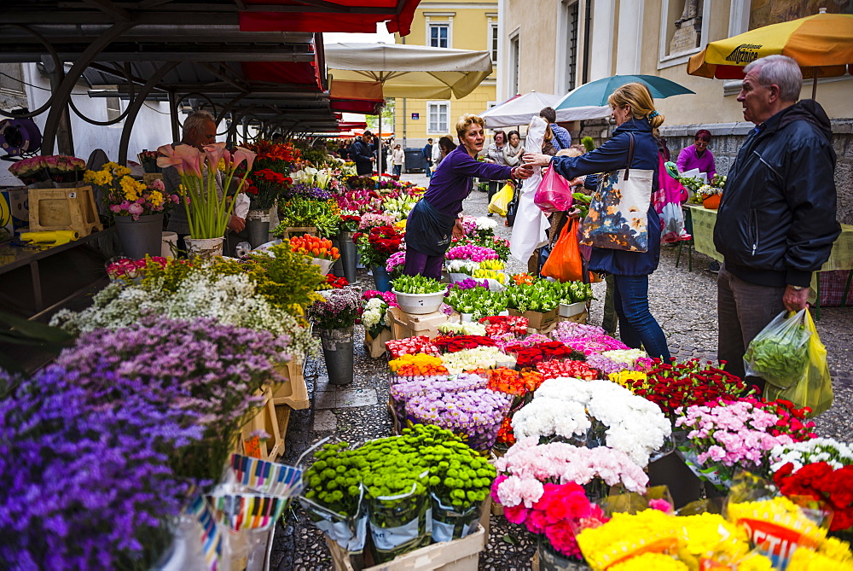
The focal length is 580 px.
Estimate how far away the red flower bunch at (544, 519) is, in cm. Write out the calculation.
Edge pixels: (492, 488), (608, 518)
Actual size: about 37.9 cm
Size in pixels = sqrt((608 - 492)^2 + (518 - 488)^2) = 120 px
Distance = focal length * actual size / size in pixels = 580 * 37.9 / 120 = 183.2 cm
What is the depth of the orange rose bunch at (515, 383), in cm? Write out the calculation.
Edge pixels: (490, 373), (544, 380)
Actual size: about 29.0 cm
Size in pixels = sqrt((544 - 490)^2 + (380 - 373)^2) = 54 px
Distance = focal length * actual size / size in pixels = 580 * 29.0 / 54 = 311.5 cm
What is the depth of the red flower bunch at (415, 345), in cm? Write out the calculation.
Edge pixels: (386, 350), (435, 346)
Actual size: about 31.4 cm
Size in pixels = sqrt((435 - 386)^2 + (350 - 346)^2) = 49 px
Distance = focal length * actual size / size in pixels = 580 * 31.4 / 49 = 371.7 cm
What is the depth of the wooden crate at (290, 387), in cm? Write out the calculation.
Edge pixels: (292, 360), (292, 408)
Actual size: about 28.4 cm
Size in pixels = 408 - 360 = 48 px
Distance = focal length * actual size / size in pixels = 580 * 28.4 / 48 = 343.2 cm
